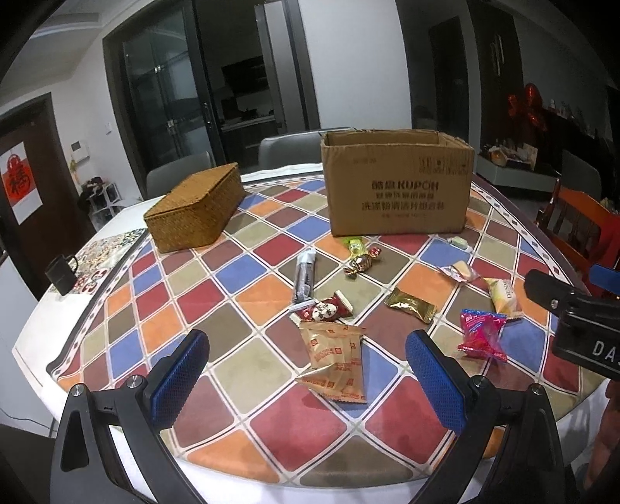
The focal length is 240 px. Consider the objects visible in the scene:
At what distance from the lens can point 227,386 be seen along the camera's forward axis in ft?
0.70

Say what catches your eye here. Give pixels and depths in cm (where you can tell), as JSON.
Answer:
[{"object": "red-and-white sweet", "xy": [324, 310], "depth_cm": 25.3}, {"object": "dark stick pack", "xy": [305, 275], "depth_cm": 30.5}, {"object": "dark mug", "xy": [60, 270]}, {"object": "tan packet", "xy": [338, 359], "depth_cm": 18.7}, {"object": "bench", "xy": [271, 419], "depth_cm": 18.3}]

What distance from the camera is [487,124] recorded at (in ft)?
5.29

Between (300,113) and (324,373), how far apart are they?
1.58 m

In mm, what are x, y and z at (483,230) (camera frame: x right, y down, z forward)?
(318, -60, 343)

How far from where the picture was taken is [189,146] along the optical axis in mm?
1513

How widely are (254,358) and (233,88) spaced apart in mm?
3975

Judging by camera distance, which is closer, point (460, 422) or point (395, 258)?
point (460, 422)

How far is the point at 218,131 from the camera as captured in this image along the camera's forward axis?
1.44 metres

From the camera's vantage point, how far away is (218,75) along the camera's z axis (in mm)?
2573

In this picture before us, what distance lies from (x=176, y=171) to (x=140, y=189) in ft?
3.78

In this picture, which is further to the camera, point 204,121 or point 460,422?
point 204,121

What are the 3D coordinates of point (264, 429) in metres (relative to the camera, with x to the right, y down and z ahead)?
(-0.039, 0.150, 0.175)

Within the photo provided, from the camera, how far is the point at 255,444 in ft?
0.54

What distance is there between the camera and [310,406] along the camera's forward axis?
0.19 metres

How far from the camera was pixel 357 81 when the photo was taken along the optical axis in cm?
109.3

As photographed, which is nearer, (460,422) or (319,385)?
(460,422)

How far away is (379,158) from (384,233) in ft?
0.41
